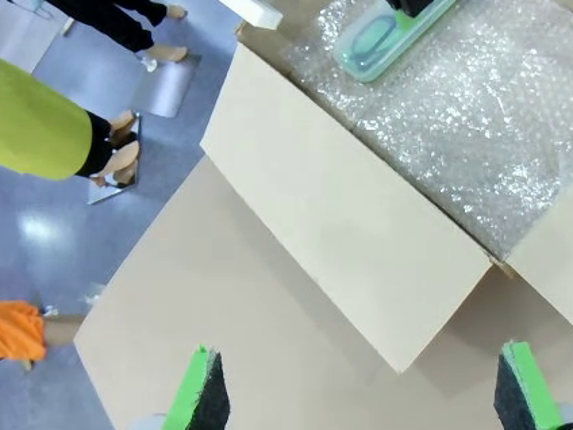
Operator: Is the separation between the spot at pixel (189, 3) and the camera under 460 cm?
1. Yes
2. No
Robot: 1
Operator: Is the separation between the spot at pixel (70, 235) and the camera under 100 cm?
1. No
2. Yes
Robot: 1
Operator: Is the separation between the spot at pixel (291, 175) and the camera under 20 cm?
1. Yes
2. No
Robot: 2
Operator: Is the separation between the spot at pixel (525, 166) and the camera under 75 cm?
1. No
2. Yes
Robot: 2
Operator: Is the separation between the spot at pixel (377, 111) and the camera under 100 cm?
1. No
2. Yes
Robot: 2
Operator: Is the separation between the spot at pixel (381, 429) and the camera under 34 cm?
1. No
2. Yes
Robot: 1
